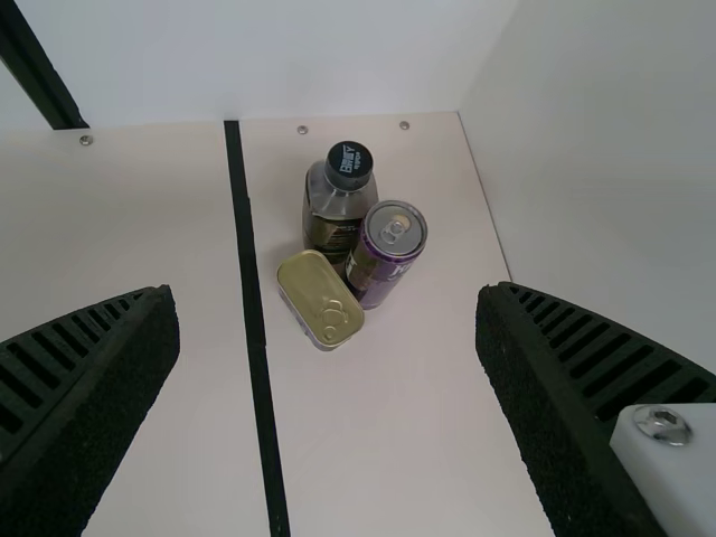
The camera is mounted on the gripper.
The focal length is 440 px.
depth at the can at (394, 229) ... 36.9cm.
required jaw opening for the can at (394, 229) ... 5.2cm.
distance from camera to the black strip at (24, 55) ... 42.1cm.
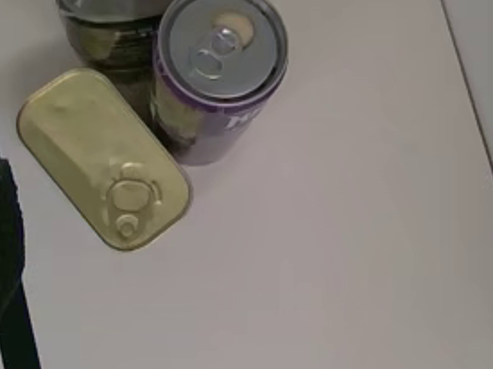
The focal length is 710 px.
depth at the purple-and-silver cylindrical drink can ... 29.3cm.
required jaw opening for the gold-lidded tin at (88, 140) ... 5.4cm.
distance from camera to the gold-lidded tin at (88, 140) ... 37.3cm.
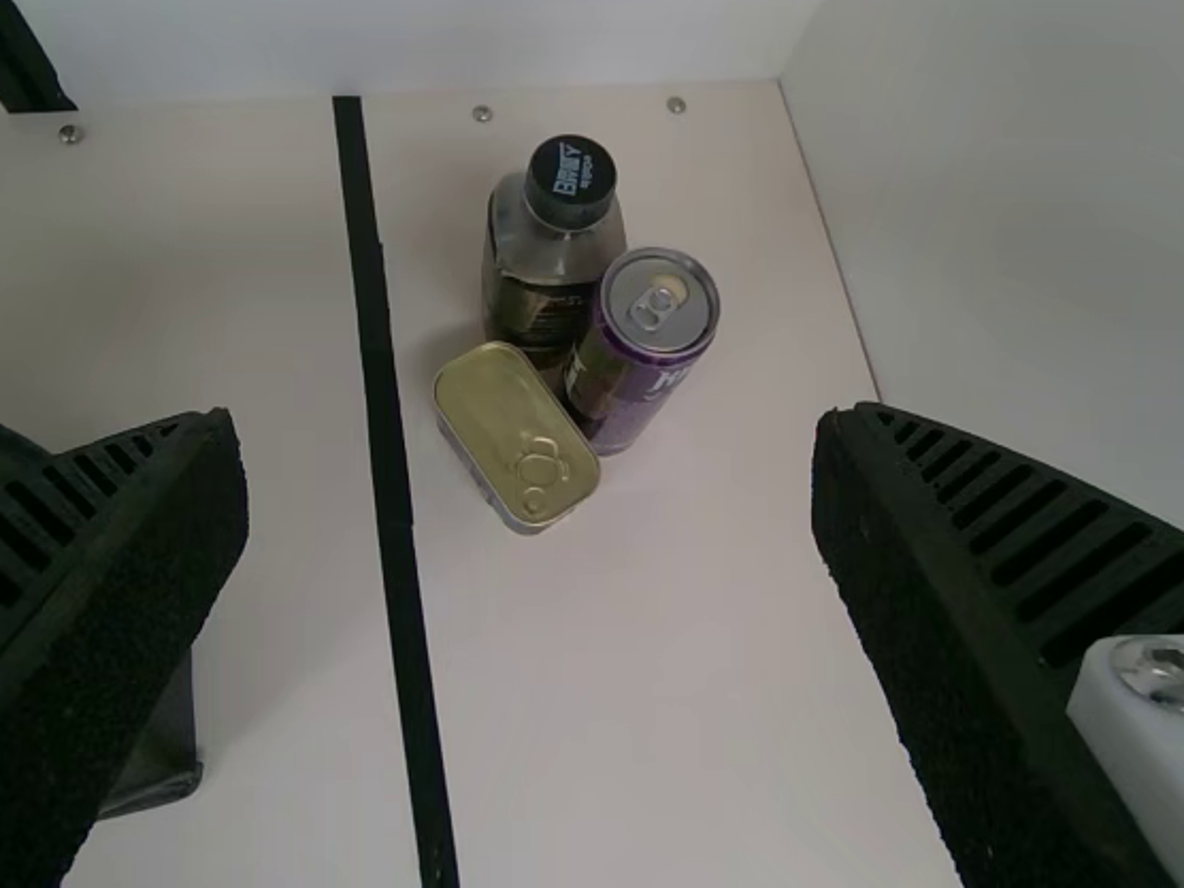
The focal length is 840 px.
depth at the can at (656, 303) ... 36.8cm.
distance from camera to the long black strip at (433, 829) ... 40.9cm.
